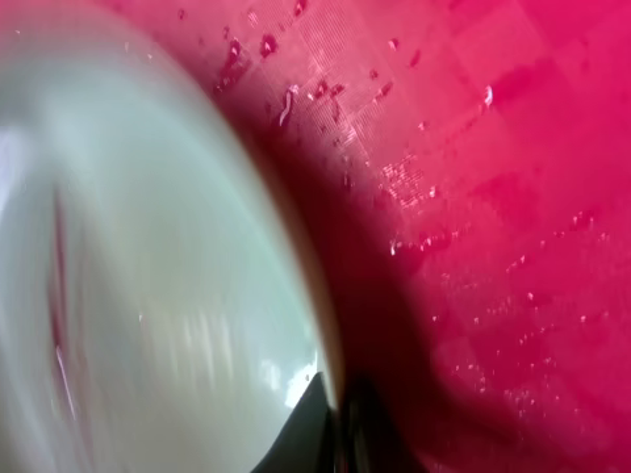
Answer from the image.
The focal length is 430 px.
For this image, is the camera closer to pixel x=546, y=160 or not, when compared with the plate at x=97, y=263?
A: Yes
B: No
A
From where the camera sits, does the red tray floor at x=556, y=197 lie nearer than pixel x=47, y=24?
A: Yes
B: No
A
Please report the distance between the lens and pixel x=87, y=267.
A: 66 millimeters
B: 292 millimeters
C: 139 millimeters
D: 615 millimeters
C
